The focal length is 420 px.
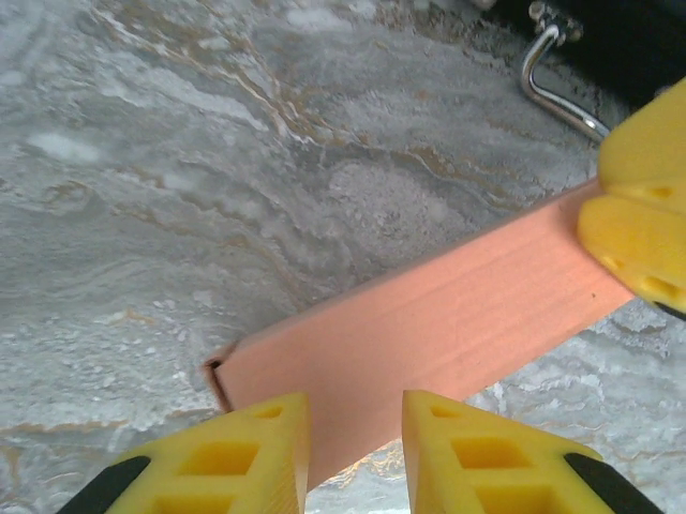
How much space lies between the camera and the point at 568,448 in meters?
0.065

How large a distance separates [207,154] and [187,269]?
62 mm

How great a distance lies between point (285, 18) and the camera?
0.247m

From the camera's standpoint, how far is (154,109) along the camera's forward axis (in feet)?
0.731

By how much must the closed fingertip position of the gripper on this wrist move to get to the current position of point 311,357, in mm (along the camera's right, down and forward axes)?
(-11, -8, 20)

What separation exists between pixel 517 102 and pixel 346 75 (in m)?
0.111

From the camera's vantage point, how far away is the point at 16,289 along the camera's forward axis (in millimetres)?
196

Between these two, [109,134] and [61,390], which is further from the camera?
[109,134]

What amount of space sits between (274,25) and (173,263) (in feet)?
0.494

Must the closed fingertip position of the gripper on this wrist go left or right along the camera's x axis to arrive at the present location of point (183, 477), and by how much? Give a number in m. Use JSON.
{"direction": "left", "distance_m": 0.025}

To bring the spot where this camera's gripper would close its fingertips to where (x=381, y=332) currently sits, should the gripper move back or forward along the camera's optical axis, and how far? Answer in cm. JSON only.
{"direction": "forward", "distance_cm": 2.5}

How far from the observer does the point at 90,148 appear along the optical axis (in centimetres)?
21.3

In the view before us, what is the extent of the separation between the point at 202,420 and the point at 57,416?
64 mm

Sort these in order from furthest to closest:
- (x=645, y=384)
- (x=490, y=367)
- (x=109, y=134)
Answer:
(x=645, y=384), (x=109, y=134), (x=490, y=367)

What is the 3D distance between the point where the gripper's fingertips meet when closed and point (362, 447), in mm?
23

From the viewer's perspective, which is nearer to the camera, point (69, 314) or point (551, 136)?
point (69, 314)

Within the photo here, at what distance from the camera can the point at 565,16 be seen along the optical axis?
0.244 metres

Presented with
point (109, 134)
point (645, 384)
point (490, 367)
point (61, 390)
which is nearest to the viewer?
point (490, 367)

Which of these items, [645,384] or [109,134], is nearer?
[109,134]

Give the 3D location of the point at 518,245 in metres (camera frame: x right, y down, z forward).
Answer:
(0.054, -0.004, 0.134)

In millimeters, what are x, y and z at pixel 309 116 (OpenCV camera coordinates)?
(-22, -81, 239)

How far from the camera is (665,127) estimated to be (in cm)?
9.5

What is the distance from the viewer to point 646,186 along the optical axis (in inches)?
3.86

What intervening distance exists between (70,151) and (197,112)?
0.217 feet

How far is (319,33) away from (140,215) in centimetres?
14.8

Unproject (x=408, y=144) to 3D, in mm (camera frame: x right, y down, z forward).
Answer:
(36, -67, 248)

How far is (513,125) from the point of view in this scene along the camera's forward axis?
0.265 m
